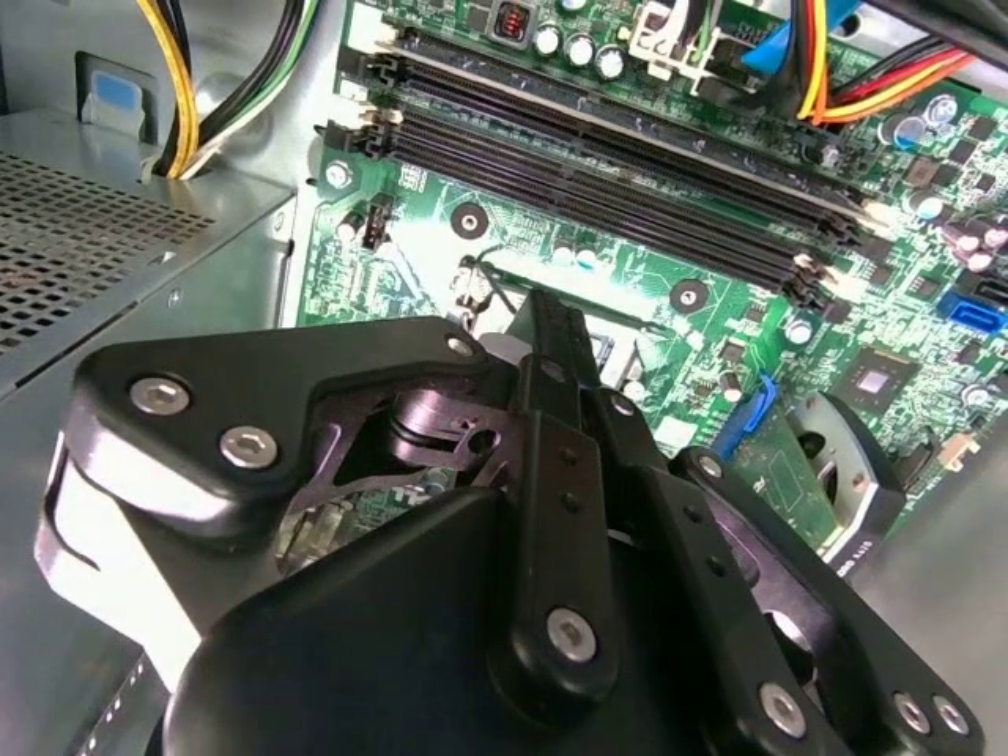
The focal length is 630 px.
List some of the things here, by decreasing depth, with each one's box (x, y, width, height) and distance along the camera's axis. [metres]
1. green motherboard: [298, 0, 710, 553]; 0.212 m
2. green expansion card: [299, 0, 709, 554]; 0.192 m
3. black cable: [200, 0, 104, 145]; 0.173 m
4. yellow cable: [137, 0, 61, 178]; 0.172 m
5. black cable: [732, 0, 79, 117]; 0.142 m
6. yellow cable: [822, 54, 143, 66]; 0.135 m
7. red cable: [841, 49, 120, 55]; 0.130 m
8. yellow cable: [799, 0, 29, 120]; 0.125 m
9. black cable: [832, 36, 119, 63]; 0.124 m
10. yellow cable: [825, 54, 148, 69]; 0.124 m

